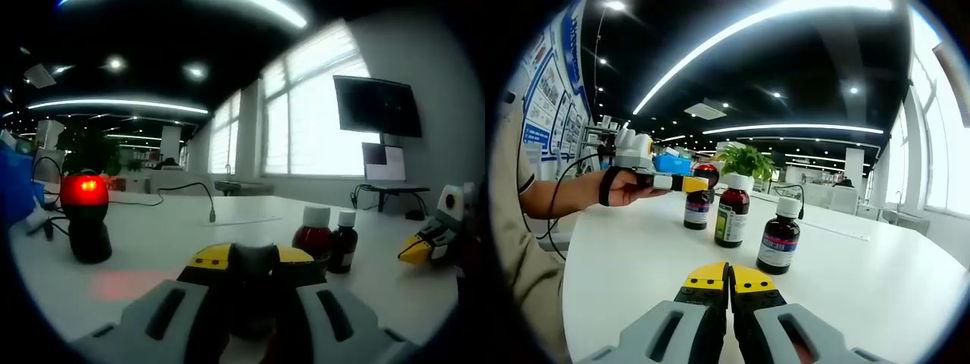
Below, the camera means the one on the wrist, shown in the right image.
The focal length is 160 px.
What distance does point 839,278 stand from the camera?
0.167 meters

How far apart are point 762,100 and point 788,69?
1.245 meters

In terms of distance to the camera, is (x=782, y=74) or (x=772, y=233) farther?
(x=782, y=74)

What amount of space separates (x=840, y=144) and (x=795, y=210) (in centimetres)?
552.3

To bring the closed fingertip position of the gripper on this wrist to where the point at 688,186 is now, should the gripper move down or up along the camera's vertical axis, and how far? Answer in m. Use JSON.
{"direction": "up", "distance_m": 0.057}

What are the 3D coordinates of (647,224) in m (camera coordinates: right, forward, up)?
(-0.169, 0.273, -0.074)

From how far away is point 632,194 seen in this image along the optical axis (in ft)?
0.827

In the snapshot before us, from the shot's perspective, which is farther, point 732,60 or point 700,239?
point 732,60

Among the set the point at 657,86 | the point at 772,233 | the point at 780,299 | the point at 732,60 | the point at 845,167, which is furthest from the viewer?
the point at 845,167

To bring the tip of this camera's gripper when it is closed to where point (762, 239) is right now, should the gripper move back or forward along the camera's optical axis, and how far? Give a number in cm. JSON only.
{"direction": "forward", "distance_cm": 7.0}

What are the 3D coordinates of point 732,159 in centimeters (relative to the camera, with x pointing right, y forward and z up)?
(-0.5, 96.5, 17.2)

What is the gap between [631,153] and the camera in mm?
229

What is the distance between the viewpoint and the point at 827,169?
15.087ft

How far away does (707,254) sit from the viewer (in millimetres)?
217

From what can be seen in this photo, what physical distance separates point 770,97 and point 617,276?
382.8 centimetres

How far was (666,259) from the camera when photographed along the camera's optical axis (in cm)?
18.1

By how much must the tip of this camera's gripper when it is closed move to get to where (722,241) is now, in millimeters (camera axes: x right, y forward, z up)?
(-30, 118, -32)

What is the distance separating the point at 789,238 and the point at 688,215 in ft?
0.649

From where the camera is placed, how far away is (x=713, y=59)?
2177mm

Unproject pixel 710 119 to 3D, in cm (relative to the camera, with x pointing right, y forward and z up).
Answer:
(-76.7, 483.3, 219.7)

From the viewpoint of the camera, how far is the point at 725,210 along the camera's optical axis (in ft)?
0.794

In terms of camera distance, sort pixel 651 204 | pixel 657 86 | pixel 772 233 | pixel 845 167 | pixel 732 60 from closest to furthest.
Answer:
pixel 772 233 < pixel 651 204 < pixel 732 60 < pixel 657 86 < pixel 845 167

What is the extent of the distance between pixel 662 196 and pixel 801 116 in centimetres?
409.8

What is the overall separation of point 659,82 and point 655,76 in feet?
0.753

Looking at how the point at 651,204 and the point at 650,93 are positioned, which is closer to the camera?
the point at 651,204

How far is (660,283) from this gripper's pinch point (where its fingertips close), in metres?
0.098

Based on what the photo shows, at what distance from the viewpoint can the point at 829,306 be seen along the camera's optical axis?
0.113 m
